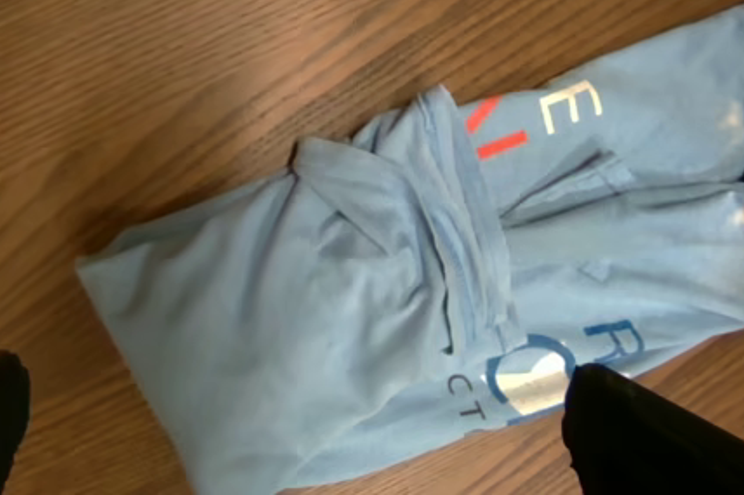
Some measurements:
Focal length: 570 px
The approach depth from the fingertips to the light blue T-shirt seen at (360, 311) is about eighteen centimetres.
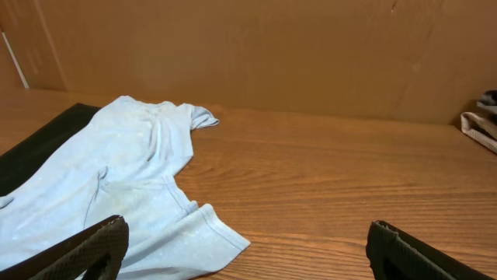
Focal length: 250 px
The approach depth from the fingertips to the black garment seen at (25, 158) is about twenty-four centimetres.
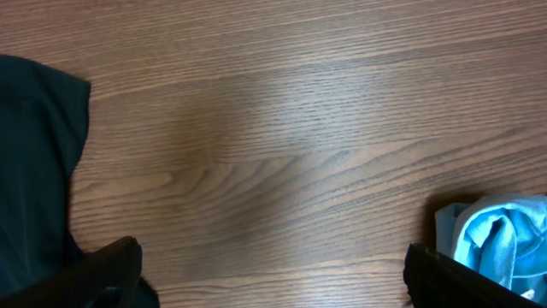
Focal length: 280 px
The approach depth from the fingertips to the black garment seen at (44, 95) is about twenty centimetres.
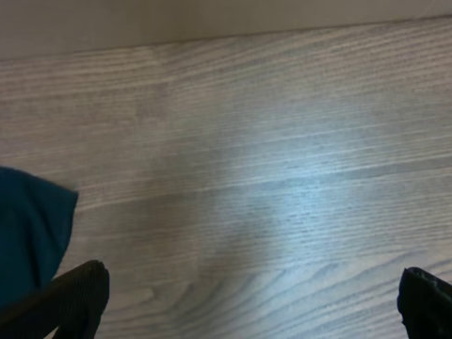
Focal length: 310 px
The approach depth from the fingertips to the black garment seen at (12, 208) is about eighteen centimetres.
